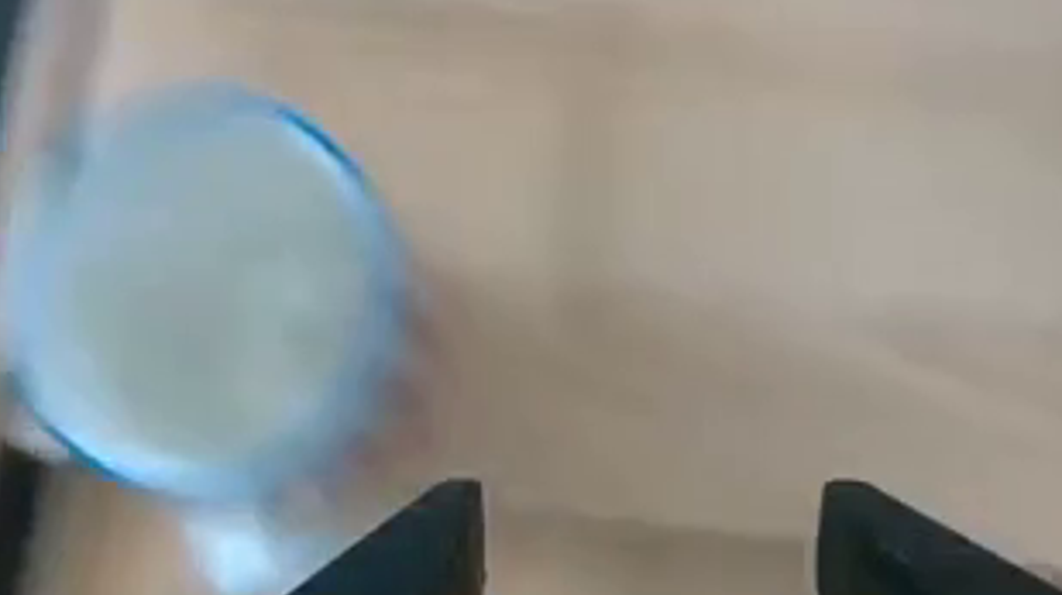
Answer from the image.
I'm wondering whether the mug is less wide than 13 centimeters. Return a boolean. True
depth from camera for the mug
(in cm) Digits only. 23.1
